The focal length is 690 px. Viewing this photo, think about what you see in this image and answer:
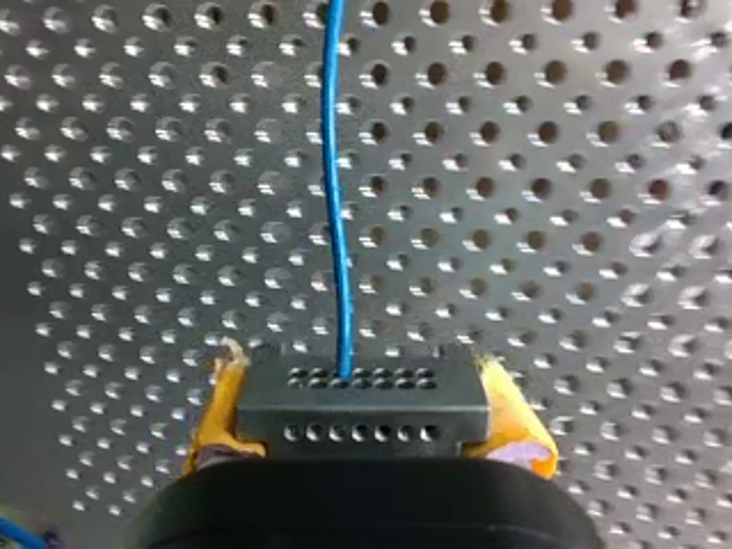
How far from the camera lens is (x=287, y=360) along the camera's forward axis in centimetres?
12.2

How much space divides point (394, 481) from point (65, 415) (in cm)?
29.0

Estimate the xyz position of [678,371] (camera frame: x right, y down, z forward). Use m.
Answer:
(0.122, 0.038, 0.272)

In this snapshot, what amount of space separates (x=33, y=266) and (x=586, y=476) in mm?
256

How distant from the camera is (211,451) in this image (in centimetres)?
11.1

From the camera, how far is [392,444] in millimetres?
109

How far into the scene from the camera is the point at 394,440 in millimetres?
109

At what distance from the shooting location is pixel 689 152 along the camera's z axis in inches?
9.50

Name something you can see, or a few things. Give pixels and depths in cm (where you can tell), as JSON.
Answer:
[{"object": "black connector", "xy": [362, 424], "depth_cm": 10.9}, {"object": "blue cable", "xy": [337, 207]}]

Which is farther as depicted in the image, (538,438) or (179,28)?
(179,28)

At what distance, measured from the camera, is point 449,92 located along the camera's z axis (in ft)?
0.808

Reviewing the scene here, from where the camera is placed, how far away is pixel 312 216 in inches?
10.64

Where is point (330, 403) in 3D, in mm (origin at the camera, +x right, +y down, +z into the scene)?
(-6, 21, 109)

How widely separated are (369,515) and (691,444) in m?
0.248

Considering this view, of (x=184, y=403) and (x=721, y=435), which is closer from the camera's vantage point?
(x=721, y=435)

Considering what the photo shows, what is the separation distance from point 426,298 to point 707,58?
127mm

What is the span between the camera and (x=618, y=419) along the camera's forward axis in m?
0.283

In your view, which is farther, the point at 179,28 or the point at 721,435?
the point at 721,435
